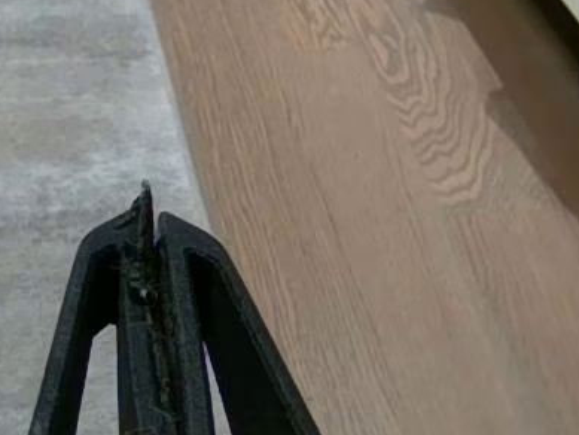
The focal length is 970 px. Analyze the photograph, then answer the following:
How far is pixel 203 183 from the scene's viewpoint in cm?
112.4

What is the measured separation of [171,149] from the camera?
115.4 centimetres

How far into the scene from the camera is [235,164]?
1.157m

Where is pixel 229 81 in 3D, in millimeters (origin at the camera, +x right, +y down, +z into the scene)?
(-81, -171, 1267)

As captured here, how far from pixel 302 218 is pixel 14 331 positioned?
0.354m

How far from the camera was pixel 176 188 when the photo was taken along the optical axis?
108.0 cm

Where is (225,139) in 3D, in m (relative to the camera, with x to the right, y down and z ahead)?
(-0.081, -0.091, 1.185)

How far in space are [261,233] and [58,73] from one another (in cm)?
35.7

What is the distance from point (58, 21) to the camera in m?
1.301

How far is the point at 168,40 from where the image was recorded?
1.311 m

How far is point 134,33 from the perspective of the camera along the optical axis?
1309mm

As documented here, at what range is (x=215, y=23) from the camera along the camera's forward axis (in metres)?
1.354

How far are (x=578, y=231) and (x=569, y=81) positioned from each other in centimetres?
28.2

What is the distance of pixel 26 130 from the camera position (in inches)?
44.84

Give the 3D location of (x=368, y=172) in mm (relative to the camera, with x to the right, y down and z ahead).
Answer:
(84, -50, 1185)
